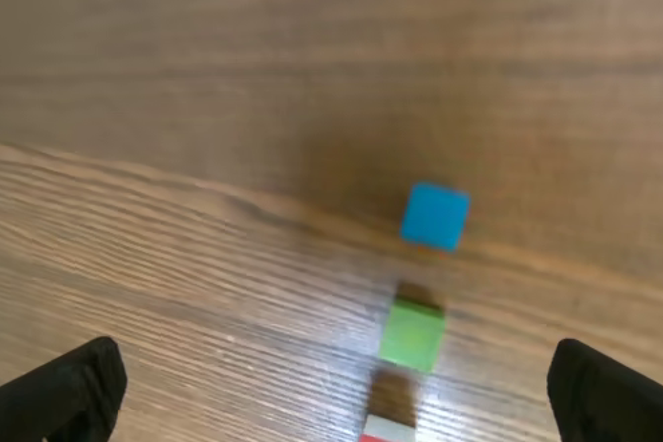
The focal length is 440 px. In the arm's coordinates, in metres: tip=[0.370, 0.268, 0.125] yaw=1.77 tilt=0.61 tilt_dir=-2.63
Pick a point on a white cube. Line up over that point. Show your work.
White cube: at (390, 433)
Where the gripper would land: (385, 306)
Offset right in the picture ≈ 0.004 m
Offset up in the picture ≈ -0.061 m
Picture right, in the arm's axes = (cos(yaw), sin(yaw)) = (cos(1.77), sin(1.77)) = (-0.198, 0.980)
Picture up, in the arm's axes = (-sin(yaw), cos(yaw)) = (-0.980, -0.198)
Move = offset right × picture right + offset up × picture up = 0.004 × (-0.198, 0.980) + (-0.061) × (-0.980, -0.198) = (0.059, 0.016) m
New position = tip + move = (0.370, 0.268) + (0.059, 0.016) = (0.429, 0.284) m
Length of the move = √(0.059² + 0.016²) = 0.061 m
Lined up already (within 0.02 m)? 0.061 ≥ 0.02, so no
